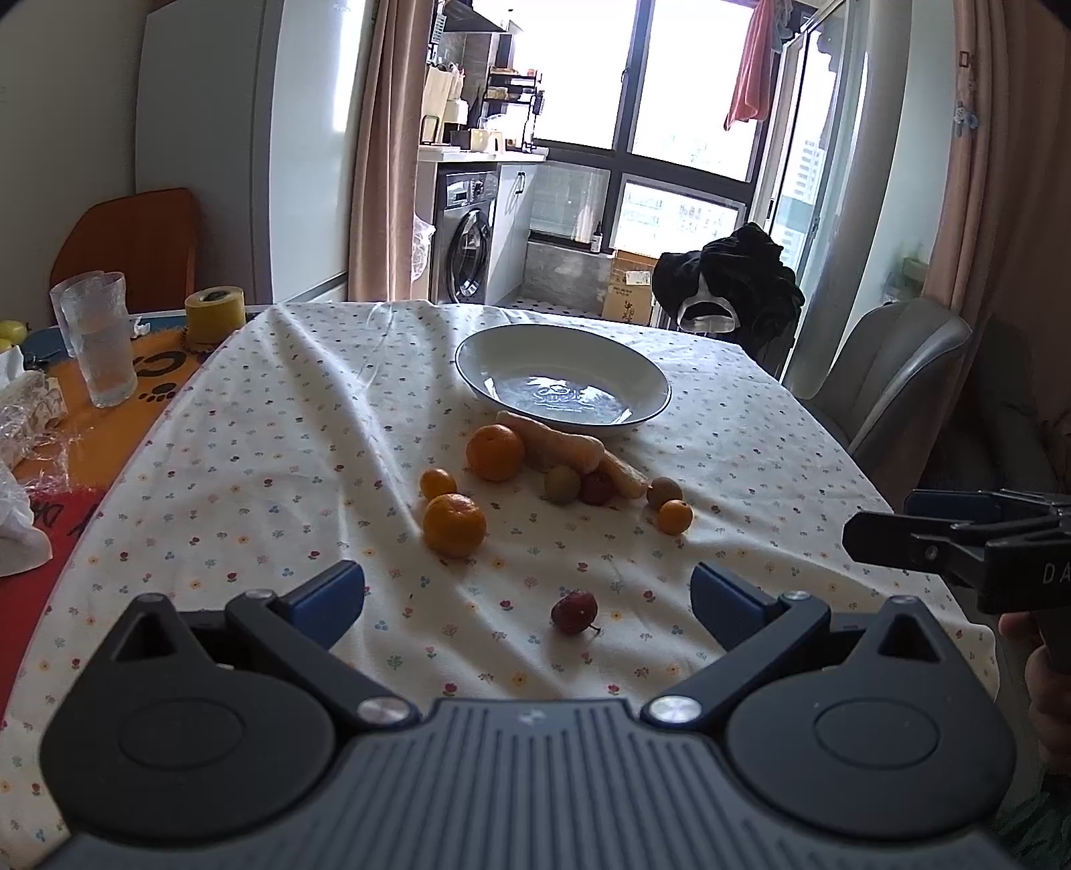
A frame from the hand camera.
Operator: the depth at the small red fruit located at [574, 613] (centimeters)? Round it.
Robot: About 26cm.
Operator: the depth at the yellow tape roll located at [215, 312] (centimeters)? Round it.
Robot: About 50cm.
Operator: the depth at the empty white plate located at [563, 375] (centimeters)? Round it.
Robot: About 53cm.
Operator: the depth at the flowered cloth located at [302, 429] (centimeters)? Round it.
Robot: About 40cm.
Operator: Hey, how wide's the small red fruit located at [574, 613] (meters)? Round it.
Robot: Probably around 0.03m.
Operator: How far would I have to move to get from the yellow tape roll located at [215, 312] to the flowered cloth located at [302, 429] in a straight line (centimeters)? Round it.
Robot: 26cm
